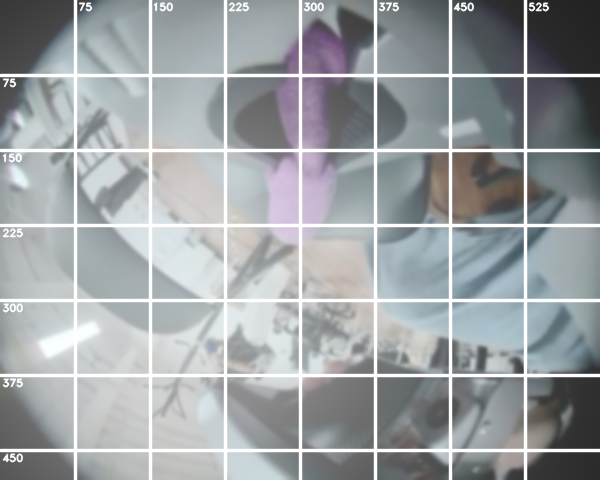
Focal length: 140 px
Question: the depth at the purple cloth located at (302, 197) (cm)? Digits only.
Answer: 9.2

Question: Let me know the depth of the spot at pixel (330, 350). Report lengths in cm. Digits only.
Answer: 180.9

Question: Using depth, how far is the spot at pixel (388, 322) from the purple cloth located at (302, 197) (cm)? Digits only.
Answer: 261.4

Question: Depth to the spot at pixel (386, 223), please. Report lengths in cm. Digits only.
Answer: 17.4

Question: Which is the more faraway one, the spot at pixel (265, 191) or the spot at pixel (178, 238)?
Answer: spot at pixel (178, 238)

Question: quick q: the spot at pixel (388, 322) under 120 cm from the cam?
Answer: Nope.

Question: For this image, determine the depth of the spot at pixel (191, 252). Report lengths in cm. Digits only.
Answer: 242.1

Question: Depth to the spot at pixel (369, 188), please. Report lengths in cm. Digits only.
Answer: 14.9

